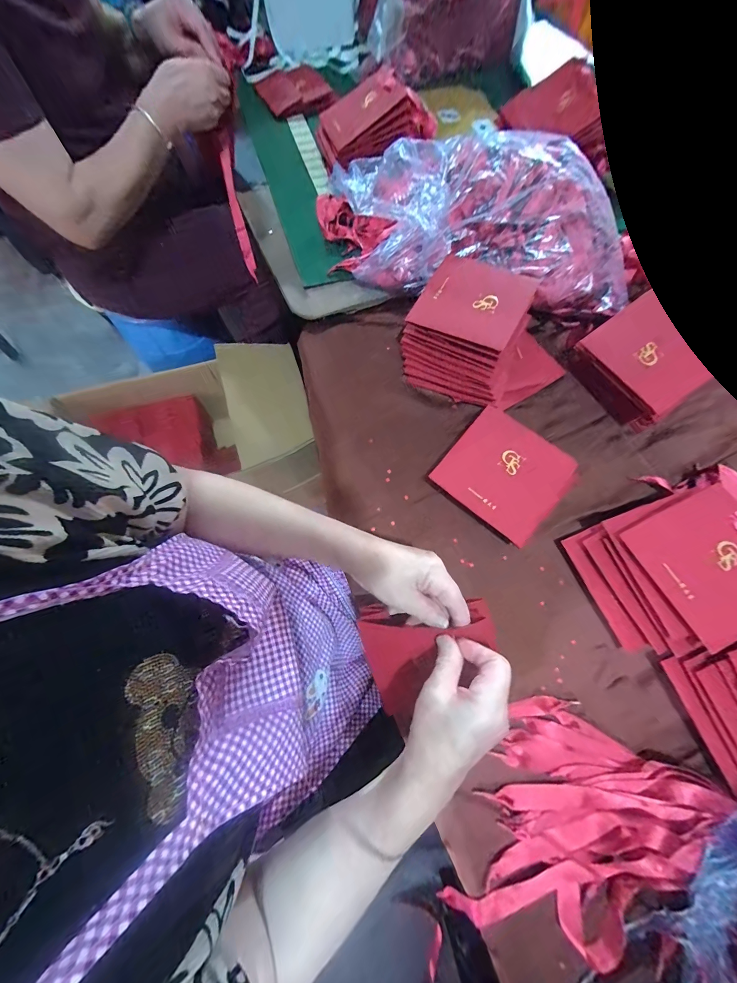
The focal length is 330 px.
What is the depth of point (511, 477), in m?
0.424
